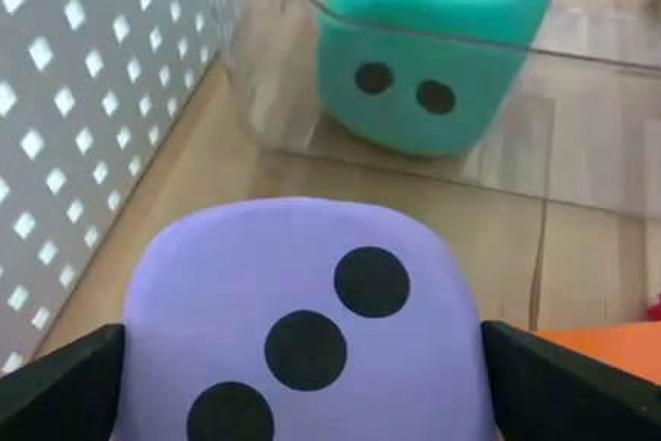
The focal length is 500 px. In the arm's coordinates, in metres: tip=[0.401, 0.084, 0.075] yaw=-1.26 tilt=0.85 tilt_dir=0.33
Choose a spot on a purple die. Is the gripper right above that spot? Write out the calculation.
Purple die: at (305, 420)
Spot straight below the gripper: (305, 342)
Offset right in the image ≈ 0.000 m
Offset up in the image ≈ -0.018 m
Image right, in the arm's axes = (cos(yaw), sin(yaw)) = (cos(-1.26), sin(-1.26)) = (0.306, -0.952)
Image up, in the arm's axes = (-sin(yaw), cos(yaw)) = (0.952, 0.306)
Move = offset right * image right + offset up * image up = 0.000 * (0.306, -0.952) + (-0.018) * (0.952, 0.306) = (-0.017, -0.006) m
Target = tip + move = (0.401, 0.084) + (-0.017, -0.006) = (0.384, 0.078) m
Distance to move = sqrt((-0.017)^2 + (-0.006)^2) = 0.018 m
Lined up (within 0.02 m)? 0.018 < 0.02, so yes
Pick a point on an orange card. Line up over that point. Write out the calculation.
Orange card: at (655, 349)
Spot straight below the gripper: (305, 342)
Offset right in the image ≈ 0.122 m
Offset up in the image ≈ 0.017 m
Image right, in the arm's axes = (cos(yaw), sin(yaw)) = (cos(-1.26), sin(-1.26)) = (0.306, -0.952)
Image up, in the arm's axes = (-sin(yaw), cos(yaw)) = (0.952, 0.306)
Move = offset right * image right + offset up * image up = 0.122 * (0.306, -0.952) + 0.017 * (0.952, 0.306) = (0.054, -0.111) m
Target = tip + move = (0.401, 0.084) + (0.054, -0.111) = (0.455, -0.027) m
Distance to move = sqrt(0.054^2 + (-0.111)^2) = 0.123 m
Already lined up (within 0.02 m)? 0.123 >= 0.02, so no
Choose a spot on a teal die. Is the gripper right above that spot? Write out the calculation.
Teal die: at (413, 84)
Spot straight below the gripper: (305, 342)
Offset right in the image ≈ 0.051 m
Offset up in the image ≈ 0.118 m
Image right, in the arm's axes = (cos(yaw), sin(yaw)) = (cos(-1.26), sin(-1.26)) = (0.306, -0.952)
Image up, in the arm's axes = (-sin(yaw), cos(yaw)) = (0.952, 0.306)
Move = offset right * image right + offset up * image up = 0.051 * (0.306, -0.952) + 0.118 * (0.952, 0.306) = (0.128, -0.012) m
Target = tip + move = (0.401, 0.084) + (0.128, -0.012) = (0.529, 0.072) m
Distance to move = sqrt(0.128^2 + (-0.012)^2) = 0.129 m
Lined up (within 0.02 m)? 0.129 >= 0.02, so no
